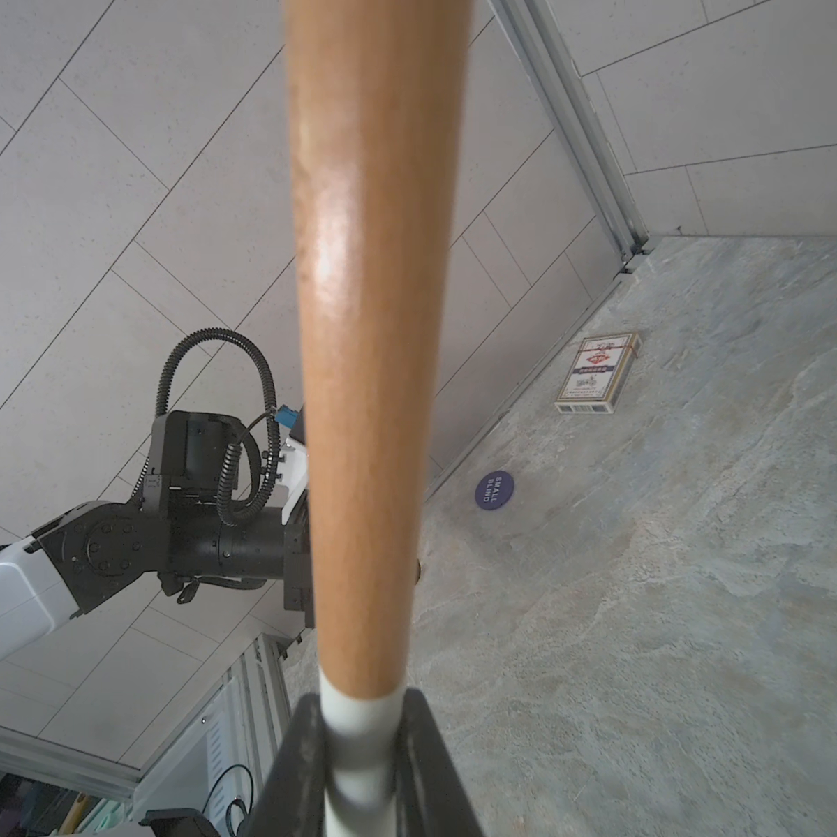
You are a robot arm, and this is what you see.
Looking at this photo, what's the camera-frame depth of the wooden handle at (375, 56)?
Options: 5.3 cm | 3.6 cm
3.6 cm

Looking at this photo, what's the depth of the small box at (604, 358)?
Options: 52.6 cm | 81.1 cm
52.6 cm

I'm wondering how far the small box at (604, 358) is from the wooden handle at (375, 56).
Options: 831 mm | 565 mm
565 mm

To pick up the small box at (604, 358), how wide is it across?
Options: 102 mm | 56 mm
56 mm

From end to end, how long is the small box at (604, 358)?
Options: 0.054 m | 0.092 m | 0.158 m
0.092 m

